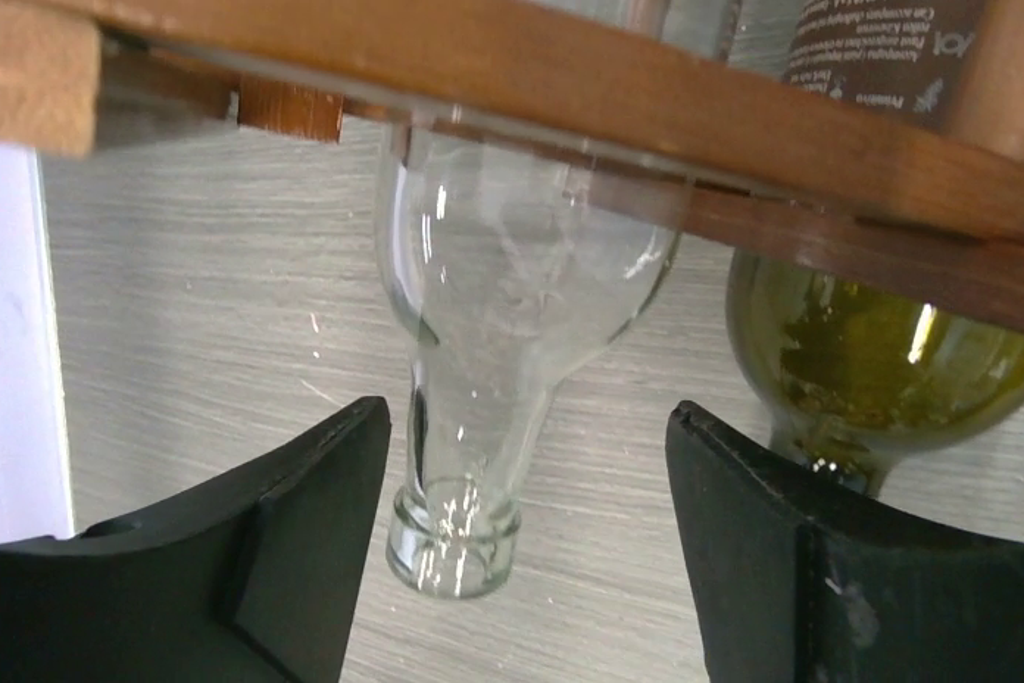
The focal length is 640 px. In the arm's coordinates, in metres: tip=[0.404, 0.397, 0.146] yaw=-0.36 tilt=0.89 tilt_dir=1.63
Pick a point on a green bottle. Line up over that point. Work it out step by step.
Green bottle: pixel (877, 359)
Going straight down, the gripper lands at: (522, 414)
Offset right in the picture ≈ 0.074 m
Offset up in the picture ≈ 0.014 m
Picture right, in the arm's axes = (cos(yaw), sin(yaw)) = (cos(-0.36), sin(-0.36)) = (0.936, -0.352)
Picture up, in the arm's axes = (-sin(yaw), cos(yaw)) = (0.352, 0.936)
Move = offset right * picture right + offset up * picture up = 0.074 * (0.936, -0.352) + 0.014 * (0.352, 0.936) = (0.074, -0.013) m
Goal = tip + move = (0.404, 0.397) + (0.074, -0.013) = (0.478, 0.384) m
Distance to move = sqrt(0.074^2 + (-0.013)^2) = 0.075 m
Lined up before the move (within 0.02 m)? 0.075 >= 0.02, so no
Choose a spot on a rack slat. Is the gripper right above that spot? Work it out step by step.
Rack slat: pixel (627, 80)
Going straight down, the gripper lands at: (522, 414)
Offset right in the picture ≈ 0.051 m
Offset up in the picture ≈ 0.047 m
Picture right, in the arm's axes = (cos(yaw), sin(yaw)) = (cos(-0.36), sin(-0.36)) = (0.936, -0.352)
Picture up, in the arm's axes = (-sin(yaw), cos(yaw)) = (0.352, 0.936)
Move = offset right * picture right + offset up * picture up = 0.051 * (0.936, -0.352) + 0.047 * (0.352, 0.936) = (0.064, 0.026) m
Goal = tip + move = (0.404, 0.397) + (0.064, 0.026) = (0.468, 0.423) m
Distance to move = sqrt(0.064^2 + 0.026^2) = 0.069 m
Lined up (within 0.02 m)? 0.069 >= 0.02, so no
